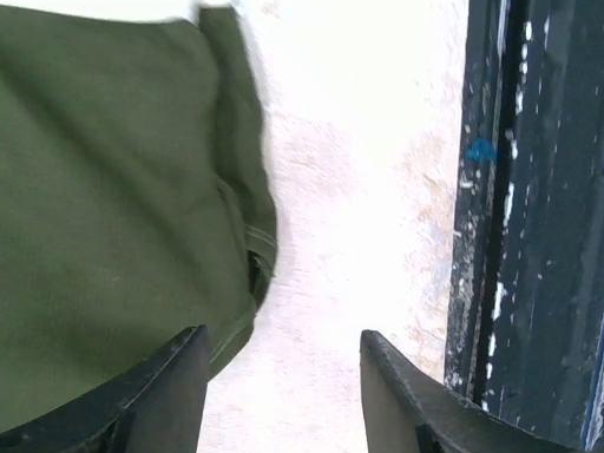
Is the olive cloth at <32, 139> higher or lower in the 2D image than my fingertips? higher
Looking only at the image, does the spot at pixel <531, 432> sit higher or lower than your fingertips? lower
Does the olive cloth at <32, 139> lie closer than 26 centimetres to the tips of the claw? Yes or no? yes
